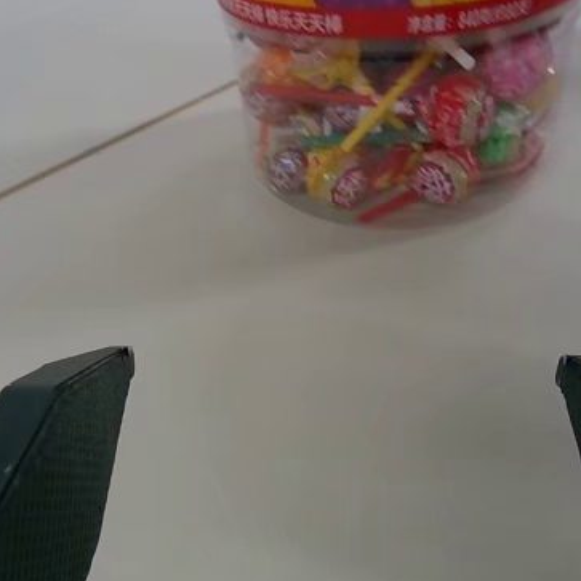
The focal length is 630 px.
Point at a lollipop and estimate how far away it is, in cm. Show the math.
Position in the image: (458, 108)
Edge pixels: (433, 137), (484, 86)
Size in the image = √((484 − 433)² + (137 − 86)²) = 72 px
True size ≈ 2.3 cm
Distance from the camera = focal length × true size ÷ size in the image = 630 × 2.3 ÷ 72 = 20.1 cm
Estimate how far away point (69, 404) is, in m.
0.07
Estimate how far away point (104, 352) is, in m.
0.10
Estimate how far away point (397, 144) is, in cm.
22.8
